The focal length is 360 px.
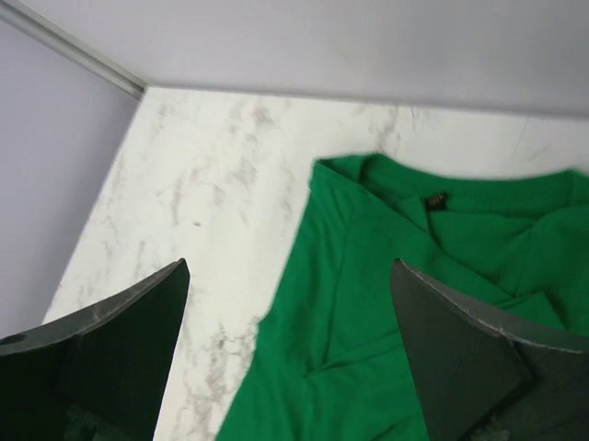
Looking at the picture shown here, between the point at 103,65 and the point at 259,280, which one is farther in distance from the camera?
the point at 103,65

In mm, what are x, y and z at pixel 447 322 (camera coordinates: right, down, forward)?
(42, 27, 96)

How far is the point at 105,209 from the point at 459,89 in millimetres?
539

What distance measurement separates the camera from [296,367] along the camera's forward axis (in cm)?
28.1

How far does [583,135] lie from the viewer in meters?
0.221

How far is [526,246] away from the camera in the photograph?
0.709ft

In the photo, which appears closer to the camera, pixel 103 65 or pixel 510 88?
pixel 510 88

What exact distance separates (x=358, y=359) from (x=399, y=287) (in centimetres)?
13.6

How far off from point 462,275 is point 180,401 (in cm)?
29.6

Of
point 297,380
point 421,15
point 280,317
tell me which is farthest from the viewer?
point 280,317

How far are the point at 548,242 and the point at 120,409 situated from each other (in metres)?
0.229

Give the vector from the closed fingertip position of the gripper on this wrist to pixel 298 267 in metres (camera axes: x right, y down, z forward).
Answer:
(0.007, 0.019, 0.161)

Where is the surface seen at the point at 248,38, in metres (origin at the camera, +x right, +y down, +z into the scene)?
(-0.039, -0.161, 0.314)

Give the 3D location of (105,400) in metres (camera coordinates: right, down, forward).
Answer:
(-0.044, 0.042, 0.084)

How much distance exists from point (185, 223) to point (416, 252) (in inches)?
11.28

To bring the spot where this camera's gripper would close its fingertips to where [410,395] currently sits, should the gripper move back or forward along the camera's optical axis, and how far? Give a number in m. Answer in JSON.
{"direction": "forward", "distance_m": 0.077}

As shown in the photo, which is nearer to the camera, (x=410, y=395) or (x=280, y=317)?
(x=410, y=395)

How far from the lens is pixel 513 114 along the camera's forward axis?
25.0 centimetres

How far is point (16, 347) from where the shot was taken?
0.067 m

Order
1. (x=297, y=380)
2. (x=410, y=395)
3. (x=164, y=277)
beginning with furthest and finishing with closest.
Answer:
(x=297, y=380)
(x=410, y=395)
(x=164, y=277)

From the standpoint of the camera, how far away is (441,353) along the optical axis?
0.100 meters

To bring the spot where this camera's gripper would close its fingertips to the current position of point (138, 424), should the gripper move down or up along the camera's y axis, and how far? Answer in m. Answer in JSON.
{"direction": "down", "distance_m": 0.037}

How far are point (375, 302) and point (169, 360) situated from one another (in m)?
0.168

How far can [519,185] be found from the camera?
0.231 m

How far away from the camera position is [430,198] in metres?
0.263

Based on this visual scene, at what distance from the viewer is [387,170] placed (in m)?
0.292

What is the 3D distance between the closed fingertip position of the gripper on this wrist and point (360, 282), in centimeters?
13.5
